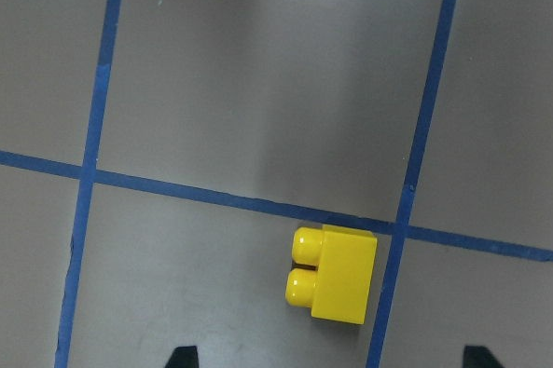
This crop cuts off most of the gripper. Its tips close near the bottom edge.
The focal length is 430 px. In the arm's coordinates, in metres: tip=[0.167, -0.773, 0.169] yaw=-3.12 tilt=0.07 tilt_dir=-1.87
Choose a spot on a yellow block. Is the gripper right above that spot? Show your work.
Yellow block: pixel (337, 276)
Spot straight below the gripper: (315, 270)
Gap right in the image ≈ 0.015 m
Gap up in the image ≈ -0.003 m
Image right, in the arm's axes = (cos(yaw), sin(yaw)) = (cos(-3.12), sin(-3.12)) = (-1.000, -0.022)
Image up, in the arm's axes = (-sin(yaw), cos(yaw)) = (0.022, -1.000)
Move = gap right × image right + gap up × image up = 0.015 × (-1.000, -0.022) + (-0.003) × (0.022, -1.000) = (-0.015, 0.003) m
New position = tip + move = (0.167, -0.773) + (-0.015, 0.003) = (0.152, -0.770) m
Length of the move = √((-0.015)² + 0.003²) = 0.015 m
Lined up (within 0.02 m)? 0.015 < 0.02, so yes
